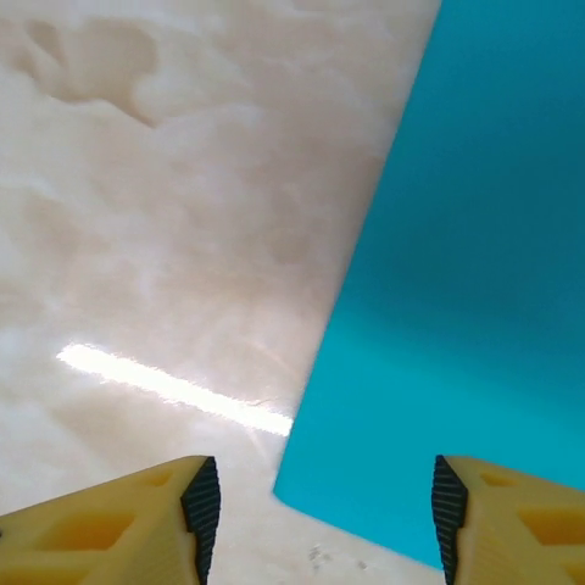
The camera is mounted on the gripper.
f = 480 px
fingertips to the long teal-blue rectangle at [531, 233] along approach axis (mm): 69
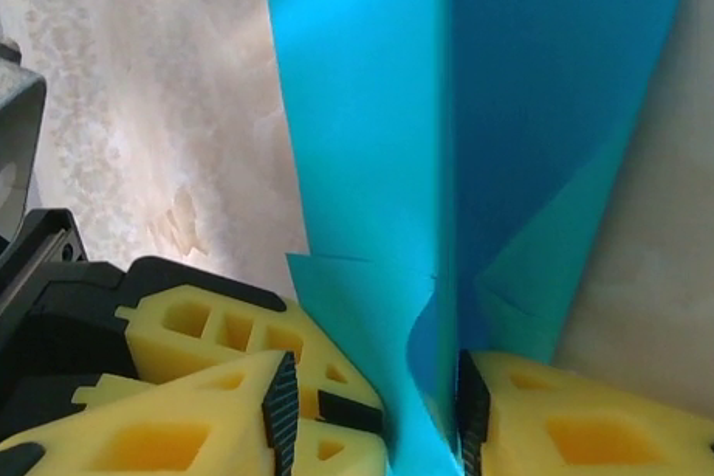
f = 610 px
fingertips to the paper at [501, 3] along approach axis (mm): 23
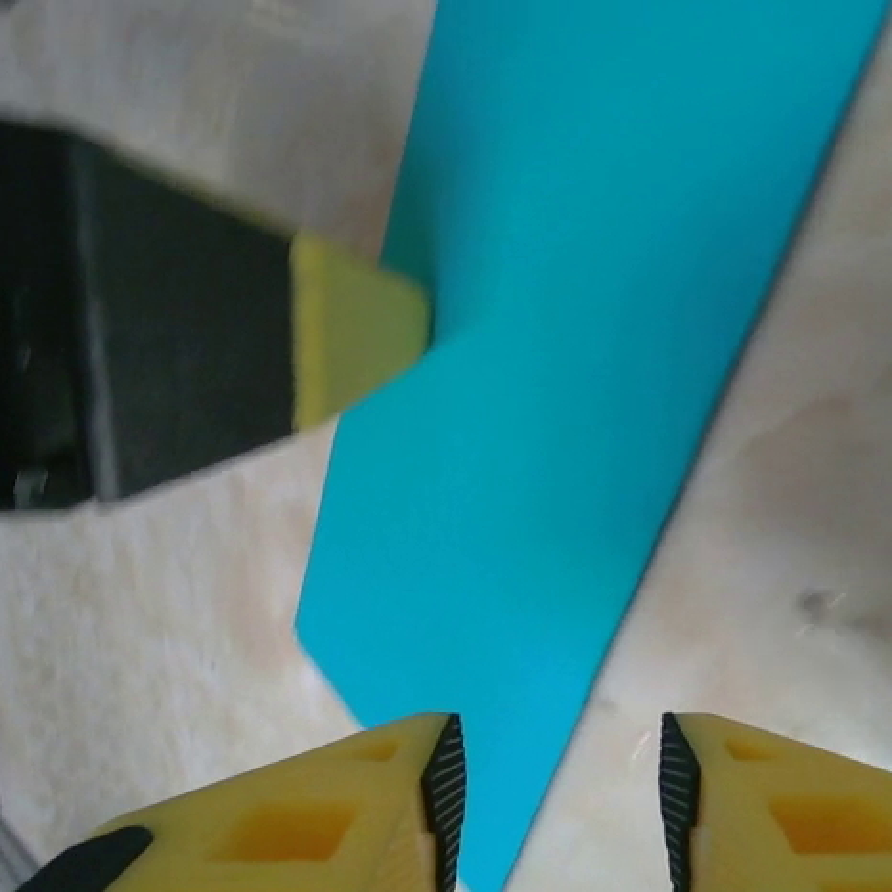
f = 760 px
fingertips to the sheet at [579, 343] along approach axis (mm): 65
